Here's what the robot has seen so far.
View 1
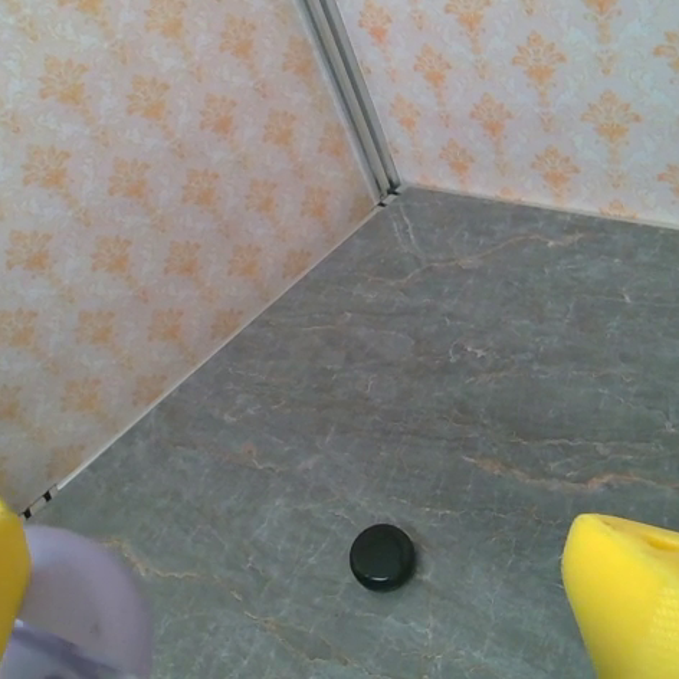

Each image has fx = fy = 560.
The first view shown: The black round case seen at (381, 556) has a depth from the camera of 41.0 cm.
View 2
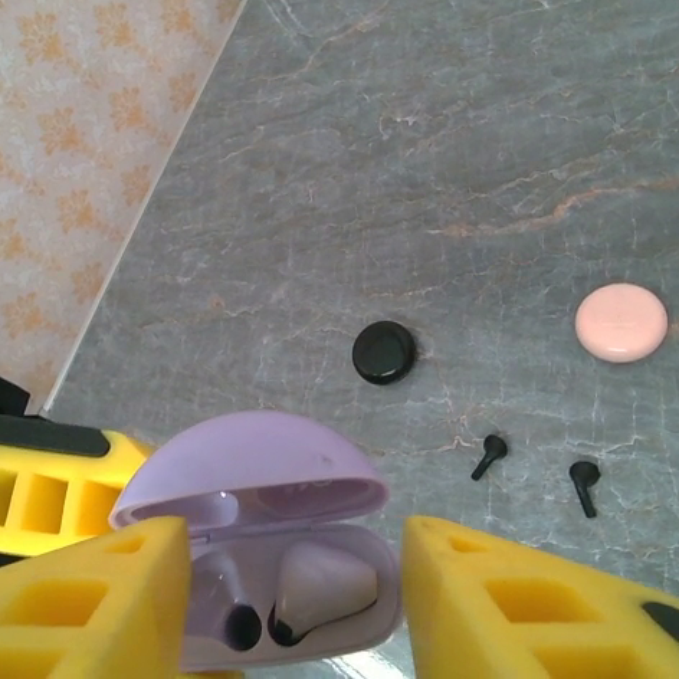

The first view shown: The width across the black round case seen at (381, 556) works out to 4.8 cm.
